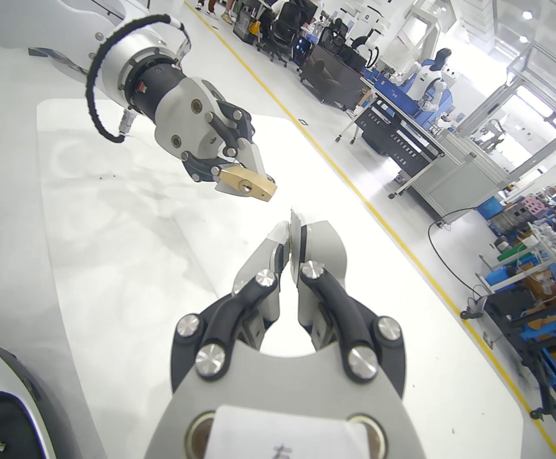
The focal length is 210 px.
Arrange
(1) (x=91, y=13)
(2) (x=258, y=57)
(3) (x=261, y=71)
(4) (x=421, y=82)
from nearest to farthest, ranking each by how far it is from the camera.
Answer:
(1) (x=91, y=13) < (4) (x=421, y=82) < (3) (x=261, y=71) < (2) (x=258, y=57)

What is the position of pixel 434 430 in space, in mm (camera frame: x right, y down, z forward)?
(226, 318, 277)

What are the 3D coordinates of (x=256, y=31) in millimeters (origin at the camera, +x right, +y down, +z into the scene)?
(-496, -3507, 3687)

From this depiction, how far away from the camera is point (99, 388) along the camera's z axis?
0.16 metres

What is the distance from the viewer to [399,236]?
2059 mm

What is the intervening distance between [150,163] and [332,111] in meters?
4.09

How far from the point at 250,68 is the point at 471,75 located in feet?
16.61

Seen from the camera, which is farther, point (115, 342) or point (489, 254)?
point (489, 254)

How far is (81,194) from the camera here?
253 mm

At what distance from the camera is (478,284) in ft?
7.43

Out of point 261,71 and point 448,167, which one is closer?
point 448,167

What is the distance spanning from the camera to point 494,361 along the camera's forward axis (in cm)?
151.7

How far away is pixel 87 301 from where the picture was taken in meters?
0.20

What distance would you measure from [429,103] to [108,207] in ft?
11.99

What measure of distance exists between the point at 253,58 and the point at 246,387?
4436 millimetres

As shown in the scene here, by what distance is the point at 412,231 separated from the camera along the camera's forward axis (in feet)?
7.46

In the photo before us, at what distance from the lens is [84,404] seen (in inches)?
6.01

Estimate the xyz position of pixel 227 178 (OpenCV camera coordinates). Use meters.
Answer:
(-0.048, -0.036, 0.181)

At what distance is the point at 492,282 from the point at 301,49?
5093 millimetres

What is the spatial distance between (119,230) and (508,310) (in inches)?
101.13

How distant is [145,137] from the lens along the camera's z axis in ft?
1.16

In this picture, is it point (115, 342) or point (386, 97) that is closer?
point (115, 342)

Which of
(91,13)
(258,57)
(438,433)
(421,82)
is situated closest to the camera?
(91,13)
